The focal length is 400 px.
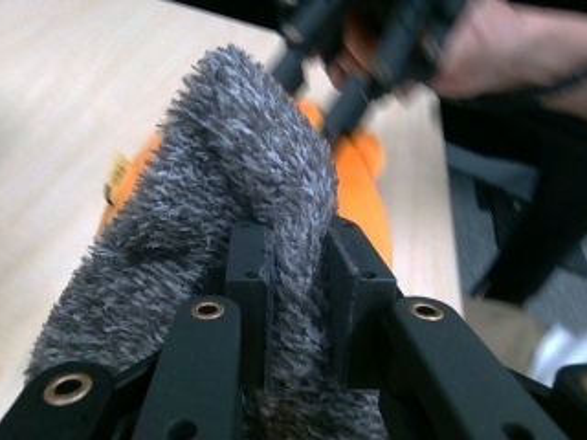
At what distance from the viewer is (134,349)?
8.7cm

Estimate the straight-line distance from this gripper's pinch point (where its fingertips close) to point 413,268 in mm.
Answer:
190

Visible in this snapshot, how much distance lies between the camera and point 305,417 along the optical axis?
82 millimetres

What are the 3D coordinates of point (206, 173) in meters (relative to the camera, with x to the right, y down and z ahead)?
(-0.020, -0.011, 0.089)

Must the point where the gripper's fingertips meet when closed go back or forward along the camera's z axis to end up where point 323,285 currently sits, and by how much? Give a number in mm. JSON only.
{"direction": "back", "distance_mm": 26}

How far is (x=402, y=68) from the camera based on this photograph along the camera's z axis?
169 millimetres

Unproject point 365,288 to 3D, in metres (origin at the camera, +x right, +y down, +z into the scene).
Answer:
(0.013, 0.013, 0.074)

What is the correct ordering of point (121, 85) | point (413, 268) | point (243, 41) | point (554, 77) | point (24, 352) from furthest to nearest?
1. point (243, 41)
2. point (121, 85)
3. point (554, 77)
4. point (413, 268)
5. point (24, 352)

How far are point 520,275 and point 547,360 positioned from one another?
15.3 cm

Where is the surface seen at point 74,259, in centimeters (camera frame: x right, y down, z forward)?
(-12.7, 2.3, 22.0)

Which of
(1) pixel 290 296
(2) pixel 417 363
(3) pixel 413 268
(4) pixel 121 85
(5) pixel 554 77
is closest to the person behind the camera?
(2) pixel 417 363

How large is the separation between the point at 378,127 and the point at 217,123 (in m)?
0.33

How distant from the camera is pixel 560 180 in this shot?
0.41 m

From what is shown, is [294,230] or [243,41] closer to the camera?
[294,230]

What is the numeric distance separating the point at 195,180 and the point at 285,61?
0.11m

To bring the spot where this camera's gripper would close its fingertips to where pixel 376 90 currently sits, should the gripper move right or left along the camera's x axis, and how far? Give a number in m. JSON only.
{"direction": "right", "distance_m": 0.035}

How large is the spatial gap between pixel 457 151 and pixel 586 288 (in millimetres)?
578

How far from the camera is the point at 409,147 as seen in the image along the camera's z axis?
0.38 meters

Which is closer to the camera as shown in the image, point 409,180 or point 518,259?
point 409,180

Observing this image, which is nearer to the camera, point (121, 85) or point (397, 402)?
point (397, 402)

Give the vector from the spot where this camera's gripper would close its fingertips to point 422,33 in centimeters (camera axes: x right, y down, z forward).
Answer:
(5.5, -8.6, 6.0)

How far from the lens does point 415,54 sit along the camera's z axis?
0.17 meters

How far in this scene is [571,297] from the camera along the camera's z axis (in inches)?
49.45

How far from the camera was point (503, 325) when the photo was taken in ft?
1.25

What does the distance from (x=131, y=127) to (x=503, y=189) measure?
58.93 inches

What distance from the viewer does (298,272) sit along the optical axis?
0.284 feet

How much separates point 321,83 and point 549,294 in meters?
1.15
